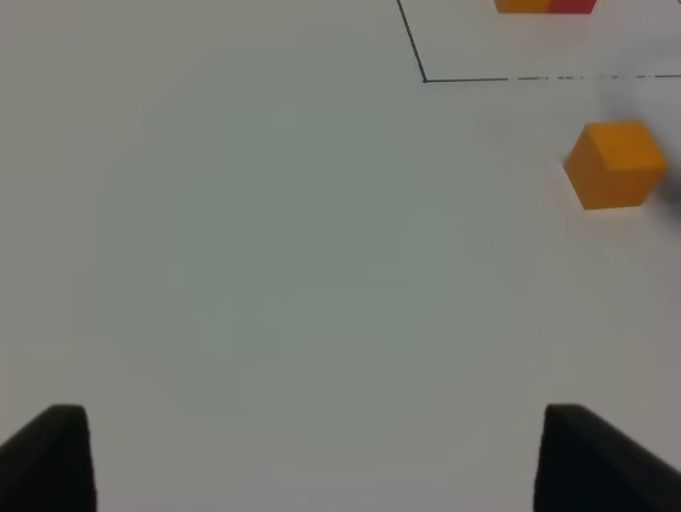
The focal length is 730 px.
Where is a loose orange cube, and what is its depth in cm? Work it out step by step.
Location: (617, 166)
Edges: (564, 168), (665, 161)
Size in pixels = √((665 - 564)² + (168 - 161)²) = 101 px
Real size ≈ 5.1 cm
Depth = focal length · real size / size in pixels = 730 · 5.1 / 101 = 36.9 cm
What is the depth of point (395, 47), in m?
0.478
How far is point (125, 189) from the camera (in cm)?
38.1
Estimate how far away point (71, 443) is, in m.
0.106
